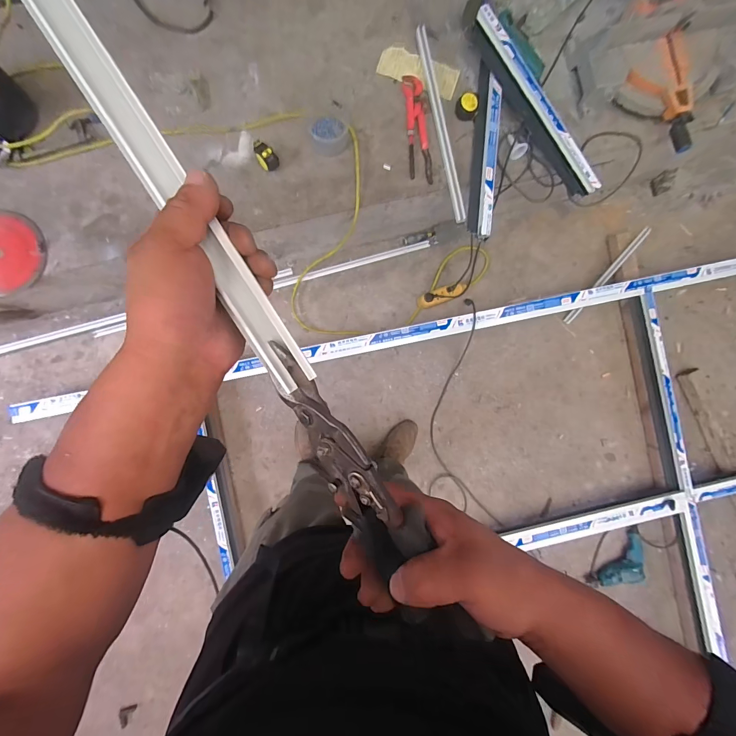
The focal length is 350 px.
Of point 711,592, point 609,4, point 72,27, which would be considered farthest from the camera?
point 711,592

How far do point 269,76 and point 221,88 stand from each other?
0.131 meters

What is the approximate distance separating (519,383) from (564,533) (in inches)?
19.87

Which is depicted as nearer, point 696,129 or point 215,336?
point 215,336

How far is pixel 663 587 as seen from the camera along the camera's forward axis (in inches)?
44.26

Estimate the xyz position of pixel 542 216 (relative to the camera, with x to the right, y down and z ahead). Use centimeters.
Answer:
(59.0, -51.3, 118.7)

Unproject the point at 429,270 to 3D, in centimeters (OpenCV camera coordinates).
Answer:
(22.0, -34.6, 124.5)

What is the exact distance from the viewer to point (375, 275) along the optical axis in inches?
48.68

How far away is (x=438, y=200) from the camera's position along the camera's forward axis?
1.041m

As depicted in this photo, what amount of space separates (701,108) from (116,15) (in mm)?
1547

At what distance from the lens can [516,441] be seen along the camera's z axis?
49.12 inches

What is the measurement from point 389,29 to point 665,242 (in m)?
1.088

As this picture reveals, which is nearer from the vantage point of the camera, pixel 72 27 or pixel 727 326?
pixel 72 27

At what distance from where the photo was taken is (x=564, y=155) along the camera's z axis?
3.028 feet

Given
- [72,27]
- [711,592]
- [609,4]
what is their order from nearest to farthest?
[72,27] < [609,4] < [711,592]

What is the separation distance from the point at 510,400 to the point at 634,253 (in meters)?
0.606

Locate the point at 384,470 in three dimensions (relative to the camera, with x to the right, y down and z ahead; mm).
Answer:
(51, 321, 1099)

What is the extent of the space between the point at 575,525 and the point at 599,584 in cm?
21.2

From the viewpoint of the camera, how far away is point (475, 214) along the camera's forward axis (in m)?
0.949

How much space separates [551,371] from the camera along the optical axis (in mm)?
1219

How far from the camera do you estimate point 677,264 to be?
118.0 cm

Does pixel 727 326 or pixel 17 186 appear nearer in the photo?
pixel 17 186

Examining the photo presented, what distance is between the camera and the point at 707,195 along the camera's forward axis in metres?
1.111
